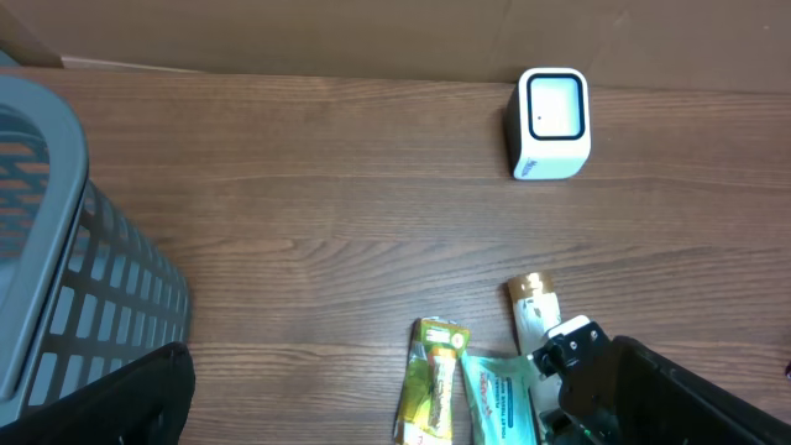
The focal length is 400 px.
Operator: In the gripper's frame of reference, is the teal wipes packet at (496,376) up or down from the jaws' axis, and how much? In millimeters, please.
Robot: Down by 261 millimeters.
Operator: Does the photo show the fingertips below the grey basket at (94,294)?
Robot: Yes.
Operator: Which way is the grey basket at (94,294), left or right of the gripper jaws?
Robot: Left.
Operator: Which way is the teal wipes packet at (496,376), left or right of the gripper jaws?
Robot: Right.
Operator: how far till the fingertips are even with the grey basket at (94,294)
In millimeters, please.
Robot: 138 millimeters.
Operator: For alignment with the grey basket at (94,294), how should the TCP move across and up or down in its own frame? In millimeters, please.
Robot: Left by 195 millimeters and down by 81 millimeters.
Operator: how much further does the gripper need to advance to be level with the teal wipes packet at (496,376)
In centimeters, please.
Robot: 24.1 centimeters.
